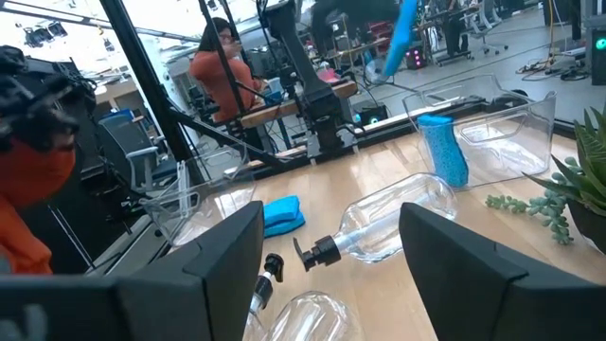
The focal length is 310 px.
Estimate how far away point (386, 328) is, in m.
0.279
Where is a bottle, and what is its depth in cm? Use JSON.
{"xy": [366, 240], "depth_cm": 35.3}
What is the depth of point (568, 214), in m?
0.331
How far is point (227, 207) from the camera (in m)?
0.702
